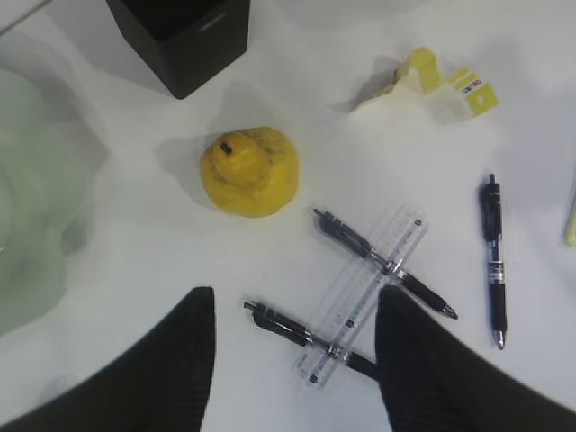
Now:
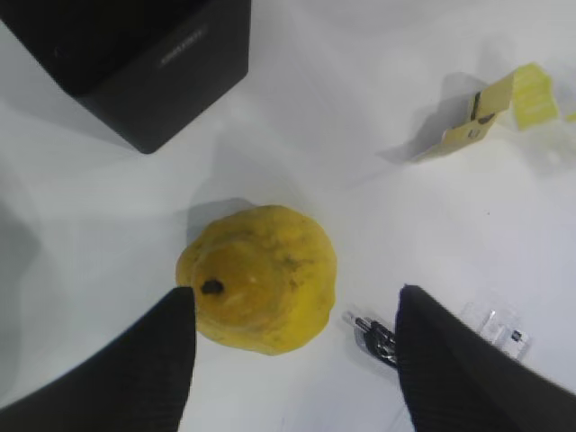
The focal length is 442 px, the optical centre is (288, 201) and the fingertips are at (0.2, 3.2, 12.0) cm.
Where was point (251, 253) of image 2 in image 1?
[247, 138]
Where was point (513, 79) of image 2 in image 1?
[412, 55]
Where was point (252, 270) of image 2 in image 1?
[247, 144]
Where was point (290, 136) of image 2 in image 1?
[273, 91]
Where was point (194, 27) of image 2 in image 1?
[219, 12]
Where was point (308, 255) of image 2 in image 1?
[280, 149]
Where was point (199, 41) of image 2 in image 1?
[221, 21]
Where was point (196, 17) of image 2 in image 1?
[221, 6]
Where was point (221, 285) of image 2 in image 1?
[230, 149]
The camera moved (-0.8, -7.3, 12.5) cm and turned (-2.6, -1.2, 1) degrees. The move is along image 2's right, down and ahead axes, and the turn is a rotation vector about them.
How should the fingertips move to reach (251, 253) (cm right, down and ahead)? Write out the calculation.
In image 1: (247, 138)
Lens distortion: small
Without the rotation = (247, 138) rotated by (2.6, 1.2, -1) degrees = (255, 118)
Disparity in y = 118 - 253 = -135 px
Pixels from centre = 118 - 201 = -83 px
Depth = (focal length * move down - pixels from centre * move ahead) / disparity = (442 * (-7.3) - (-83) * 12.5) / (-135) = (-3226.6 - (-1037.5)) / (-135) = -2189.1 / (-135) = 16.2 cm
Right of the camera = (x - centre x) * depth / focal length = (251 - 288) * 16.2 / 442 = -1.4 cm
Down from the camera = (y - centre y) * depth / focal length = (253 - 201) * 16.2 / 442 = 1.9 cm
Offset = (right, down, depth) - fingertips = (-1.4, 1.9, 16.2) - (0.2, 3.2, 12.0) = (-1.6, -1.3, 4.2) cm
Would the fingertips close on that exact spot? no
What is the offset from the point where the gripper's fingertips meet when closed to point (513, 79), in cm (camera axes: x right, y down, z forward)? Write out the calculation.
In image 1: (412, 55)
Lens distortion: small
Without the rotation = (412, 55) rotated by (2.6, 1.2, -1) degrees = (421, 29)
Disparity in x = 421 - 513 = -92 px
Pixels from centre = 421 - 288 = 133 px
Depth = (focal length * move right - pixels from centre * move ahead) / disparity = (442 * (-0.8) - 133 * 12.5) / (-92) = (-353.6 - 1662.5) / (-92) = -2016.1 / (-92) = 21.9 cm
Right of the camera ~ 11.1 cm
Down from the camera ~ -5.9 cm
Offset = (right, down, depth) - fingertips = (11.1, -5.9, 21.9) - (0.2, 3.2, 12.0) = (10.9, -9.1, 9.9) cm
Would the fingertips close on that exact spot? no
